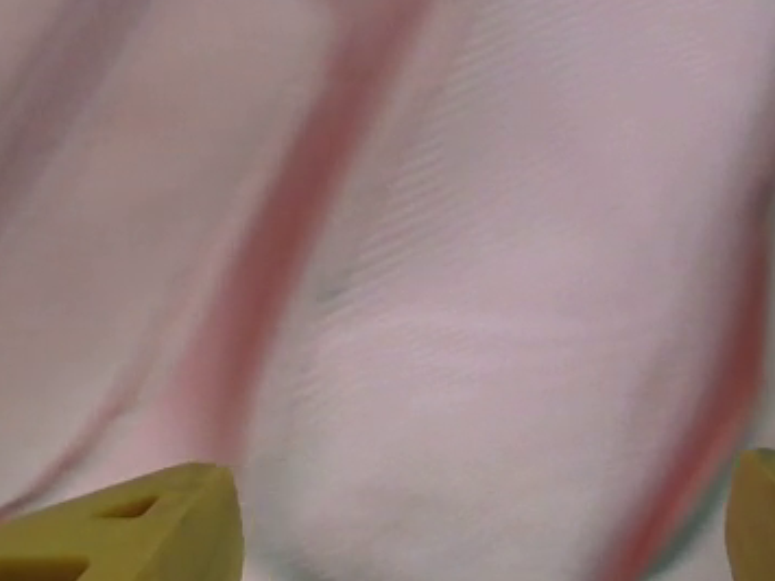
- For alignment with the bag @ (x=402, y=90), is a rightward move of the end effector required?
- no
- Project the fingertip-to-bag vector onto the approach axis: how long is it?
- 7.9 centimetres
